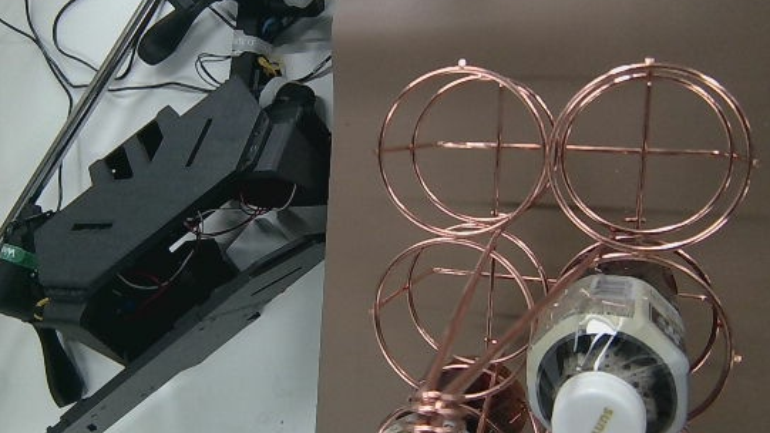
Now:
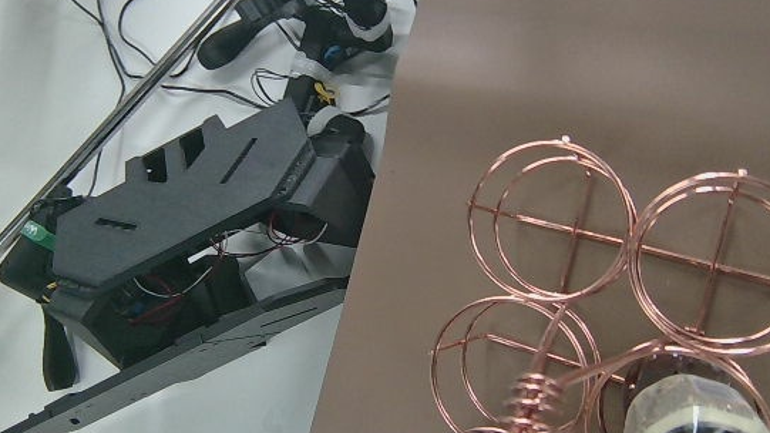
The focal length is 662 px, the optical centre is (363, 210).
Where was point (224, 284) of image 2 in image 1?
[207, 265]
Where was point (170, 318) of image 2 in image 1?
[163, 308]
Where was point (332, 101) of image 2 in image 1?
[278, 72]
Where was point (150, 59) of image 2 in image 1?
[91, 66]
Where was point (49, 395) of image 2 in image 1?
[60, 409]
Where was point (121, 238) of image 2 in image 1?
[100, 238]
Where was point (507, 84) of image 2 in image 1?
[439, 21]
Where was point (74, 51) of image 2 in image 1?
[15, 73]
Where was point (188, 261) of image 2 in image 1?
[170, 250]
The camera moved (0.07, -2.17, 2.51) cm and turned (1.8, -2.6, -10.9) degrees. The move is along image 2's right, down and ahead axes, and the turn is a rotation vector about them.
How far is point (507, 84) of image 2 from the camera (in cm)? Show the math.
Match in image 1: (439, 21)
Lens distortion: small
With the camera's turn undone = (439, 21) rotated by (-1.8, 2.6, 10.9) degrees = (501, 62)
Shift in y = 62 - 84 = -22 px
Pixels from centre = 62 - 210 = -148 px
Depth = (focal length × move down - pixels from centre × move ahead) / shift = (662 × (-2.17) - (-148) × 2.51) / (-22) = (-1436.54 - (-371.48)) / (-22) = -1065.06 / (-22) = 48.4 cm
